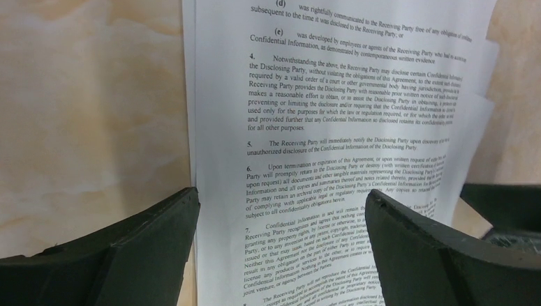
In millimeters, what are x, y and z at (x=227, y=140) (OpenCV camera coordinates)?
(-22, -6, 156)

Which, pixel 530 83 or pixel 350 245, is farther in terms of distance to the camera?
pixel 530 83

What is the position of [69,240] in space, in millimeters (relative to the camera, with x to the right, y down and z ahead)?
(-89, 39, 134)

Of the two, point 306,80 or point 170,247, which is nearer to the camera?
point 170,247

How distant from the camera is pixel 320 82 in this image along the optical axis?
0.17 metres

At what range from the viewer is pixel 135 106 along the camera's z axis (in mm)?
133

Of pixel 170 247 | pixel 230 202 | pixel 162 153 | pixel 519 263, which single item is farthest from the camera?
pixel 230 202

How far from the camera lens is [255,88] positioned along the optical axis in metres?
0.16

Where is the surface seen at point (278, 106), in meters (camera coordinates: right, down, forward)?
(0.005, -0.025, 0.164)

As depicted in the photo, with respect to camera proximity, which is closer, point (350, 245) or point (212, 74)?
point (212, 74)

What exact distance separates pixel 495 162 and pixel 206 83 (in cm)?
28.2

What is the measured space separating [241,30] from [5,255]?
14.0 cm

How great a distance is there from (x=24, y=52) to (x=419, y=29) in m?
0.21

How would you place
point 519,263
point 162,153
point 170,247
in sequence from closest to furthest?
1. point 519,263
2. point 170,247
3. point 162,153

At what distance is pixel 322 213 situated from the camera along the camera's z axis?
0.20 m

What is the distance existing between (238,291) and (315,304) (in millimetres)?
66

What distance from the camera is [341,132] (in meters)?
0.19

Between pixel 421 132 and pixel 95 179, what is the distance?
0.21 meters

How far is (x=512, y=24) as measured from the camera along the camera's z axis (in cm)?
24.2

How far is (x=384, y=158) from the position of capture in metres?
0.21

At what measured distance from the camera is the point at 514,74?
260mm

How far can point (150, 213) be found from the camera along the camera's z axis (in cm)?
10.8

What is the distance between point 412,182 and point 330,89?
0.11 metres
